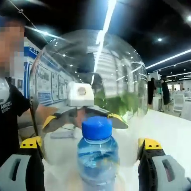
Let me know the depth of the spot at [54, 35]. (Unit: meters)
1.95 m
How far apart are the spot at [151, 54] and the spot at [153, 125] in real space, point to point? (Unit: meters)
3.67 m
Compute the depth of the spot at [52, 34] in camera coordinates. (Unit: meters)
1.86 m
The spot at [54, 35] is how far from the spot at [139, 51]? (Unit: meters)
3.30 m
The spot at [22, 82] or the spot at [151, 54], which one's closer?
the spot at [22, 82]
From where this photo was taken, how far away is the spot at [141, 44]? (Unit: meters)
2.39 m
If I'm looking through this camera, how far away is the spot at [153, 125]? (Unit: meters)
0.50 m
